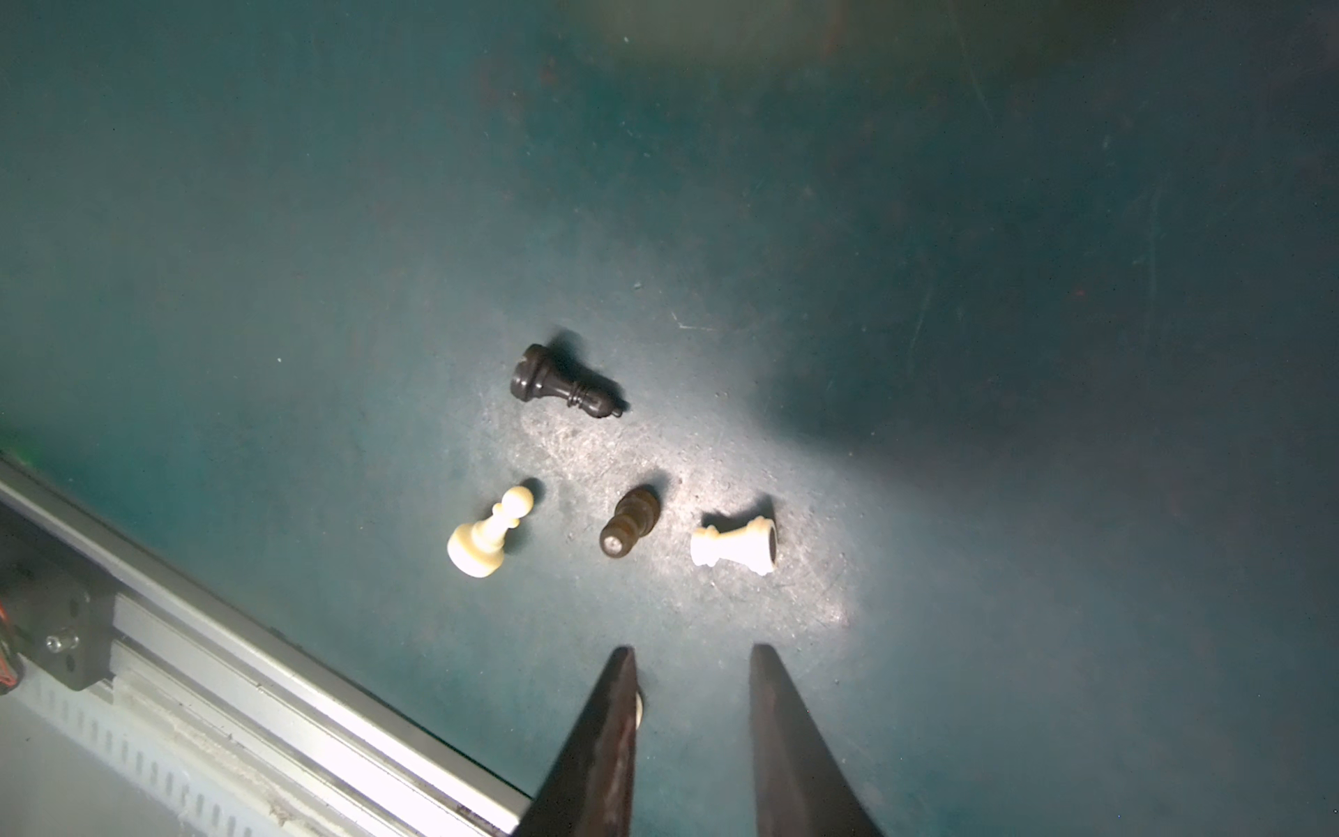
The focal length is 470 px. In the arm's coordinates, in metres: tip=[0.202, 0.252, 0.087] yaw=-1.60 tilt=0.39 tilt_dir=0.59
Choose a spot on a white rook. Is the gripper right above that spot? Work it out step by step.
White rook: at (737, 545)
Going straight down, the gripper lands at: (727, 538)
Offset right in the image: about 0.004 m
Offset up in the image: about -0.002 m
Image right, in the arm's axes = (cos(yaw), sin(yaw)) = (cos(-1.60), sin(-1.60)) = (-0.029, -1.000)
Image up, in the arm's axes = (-sin(yaw), cos(yaw)) = (1.000, -0.029)
Move = offset right * image right + offset up * image up = 0.004 * (-0.029, -1.000) + (-0.002) * (1.000, -0.029) = (-0.002, -0.004) m
Target = tip + move = (0.202, 0.252) + (-0.002, -0.004) = (0.200, 0.248) m
Distance to move = sqrt((-0.002)^2 + (-0.004)^2) = 0.004 m
Lined up (within 0.02 m)? 0.004 < 0.02, so yes
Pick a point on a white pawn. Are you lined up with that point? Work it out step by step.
White pawn: at (489, 538)
Going straight down, the gripper lands at: (727, 538)
Offset right in the image: about -0.091 m
Offset up in the image: about -0.008 m
Image right, in the arm's axes = (cos(yaw), sin(yaw)) = (cos(-1.60), sin(-1.60)) = (-0.029, -1.000)
Image up, in the arm's axes = (-sin(yaw), cos(yaw)) = (1.000, -0.029)
Move = offset right * image right + offset up * image up = -0.091 * (-0.029, -1.000) + (-0.008) * (1.000, -0.029) = (-0.005, 0.091) m
Target = tip + move = (0.202, 0.252) + (-0.005, 0.091) = (0.197, 0.343) m
Distance to move = sqrt((-0.005)^2 + 0.091^2) = 0.091 m
Lined up (within 0.02 m)? 0.091 >= 0.02, so no
